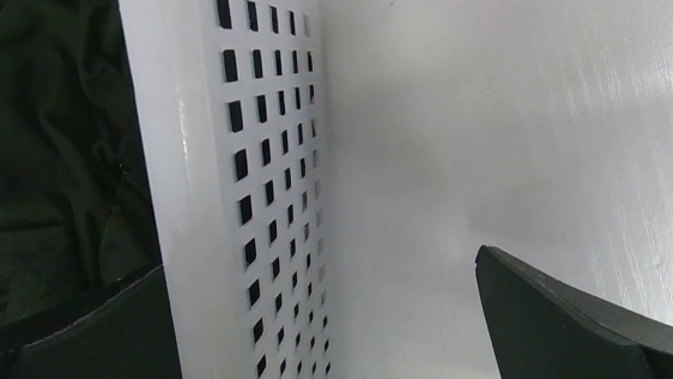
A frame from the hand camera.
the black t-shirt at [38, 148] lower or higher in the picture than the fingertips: higher
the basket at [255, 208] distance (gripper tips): 0.047m
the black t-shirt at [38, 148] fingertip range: 0.123m
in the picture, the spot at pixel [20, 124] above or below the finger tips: above
